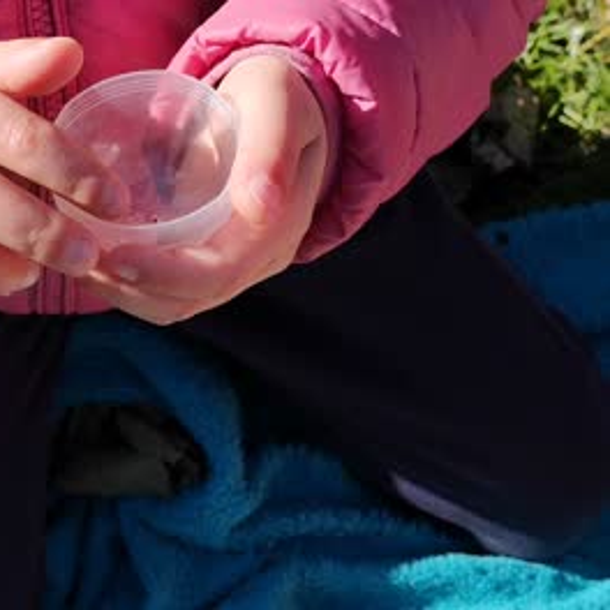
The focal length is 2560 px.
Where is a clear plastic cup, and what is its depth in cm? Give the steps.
Location: (155, 155)
Edge pixels: (130, 72), (183, 243)
Size in pixels = sqrt((183 - 130)**2 + (243 - 72)**2) = 179 px
Real size ~ 6.0 cm
Depth = focal length * real size / size in pixels = 2560 * 6.0 / 179 = 85.8 cm
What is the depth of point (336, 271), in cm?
106.9
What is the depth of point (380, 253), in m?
1.075
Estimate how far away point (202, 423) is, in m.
1.121
